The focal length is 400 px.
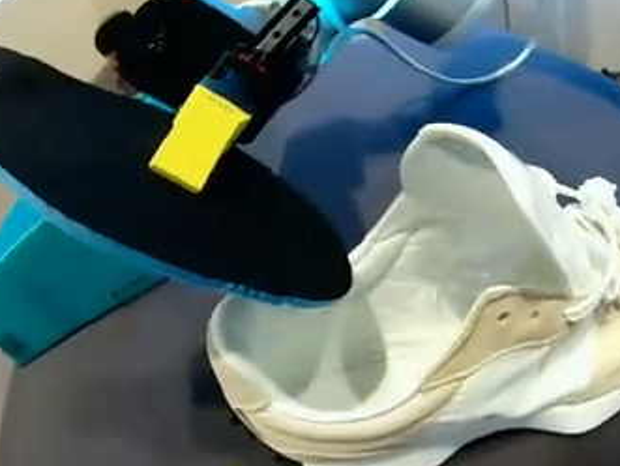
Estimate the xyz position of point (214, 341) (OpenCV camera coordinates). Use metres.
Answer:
(-0.038, 0.039, 0.145)

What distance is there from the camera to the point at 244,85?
0.196 metres

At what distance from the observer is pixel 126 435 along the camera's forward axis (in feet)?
0.922

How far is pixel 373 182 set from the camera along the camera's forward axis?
39.6 centimetres

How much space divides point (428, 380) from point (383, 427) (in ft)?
0.086

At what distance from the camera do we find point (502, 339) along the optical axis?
0.123m

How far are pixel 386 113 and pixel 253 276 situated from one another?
0.444 metres

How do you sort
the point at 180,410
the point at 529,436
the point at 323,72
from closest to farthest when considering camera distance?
the point at 529,436, the point at 180,410, the point at 323,72

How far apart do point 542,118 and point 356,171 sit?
22.8cm

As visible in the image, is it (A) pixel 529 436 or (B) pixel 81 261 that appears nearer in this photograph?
(A) pixel 529 436

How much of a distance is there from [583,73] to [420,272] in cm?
53.5

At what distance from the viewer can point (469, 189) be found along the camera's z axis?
0.134m

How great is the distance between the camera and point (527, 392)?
14.2cm

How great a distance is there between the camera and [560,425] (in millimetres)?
156

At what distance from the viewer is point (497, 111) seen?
439 mm

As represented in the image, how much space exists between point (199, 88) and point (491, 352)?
15.0 centimetres

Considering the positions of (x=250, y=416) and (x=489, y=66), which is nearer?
(x=250, y=416)

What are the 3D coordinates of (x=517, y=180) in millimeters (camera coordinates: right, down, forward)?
(56, -17, 99)

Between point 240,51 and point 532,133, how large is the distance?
33.3 centimetres

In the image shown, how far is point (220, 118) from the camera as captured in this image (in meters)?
0.146

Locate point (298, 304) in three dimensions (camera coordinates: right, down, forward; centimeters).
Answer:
(-0.4, 2.3, 13.1)

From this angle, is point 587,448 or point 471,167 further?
point 587,448

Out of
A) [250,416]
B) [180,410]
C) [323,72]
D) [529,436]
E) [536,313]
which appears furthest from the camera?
[323,72]
